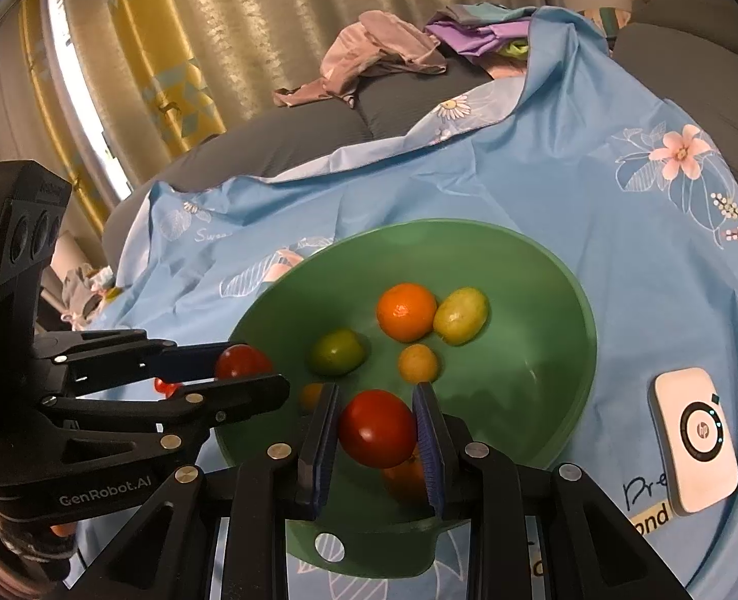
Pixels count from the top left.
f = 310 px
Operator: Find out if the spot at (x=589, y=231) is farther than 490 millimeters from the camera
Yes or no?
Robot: No
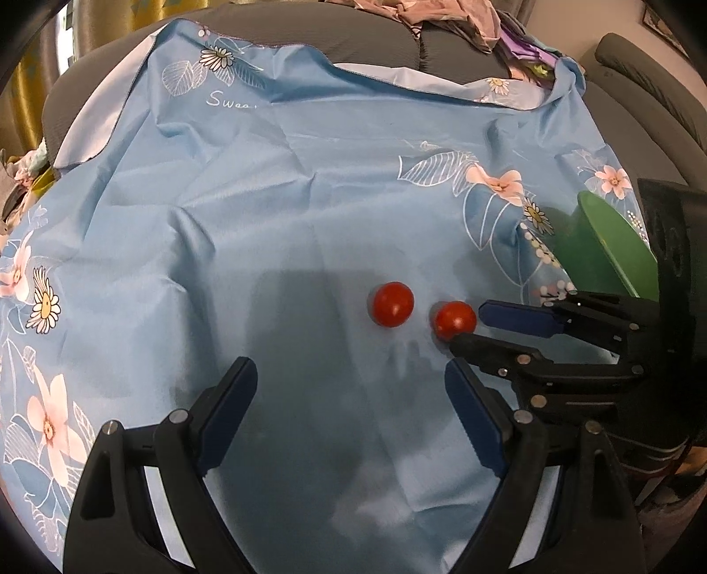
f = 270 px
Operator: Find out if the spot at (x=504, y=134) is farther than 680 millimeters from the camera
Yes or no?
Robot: No
